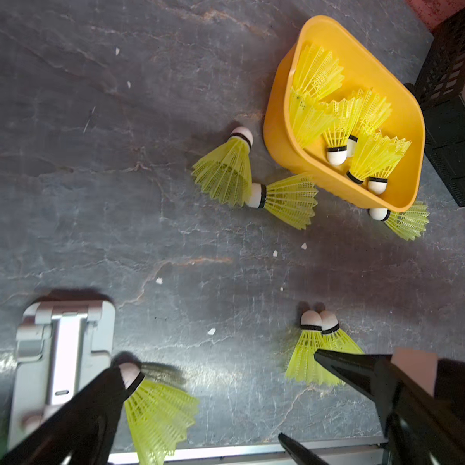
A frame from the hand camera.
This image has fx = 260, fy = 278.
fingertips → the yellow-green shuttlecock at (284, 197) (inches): 8.7
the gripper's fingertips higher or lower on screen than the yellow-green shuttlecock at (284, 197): lower
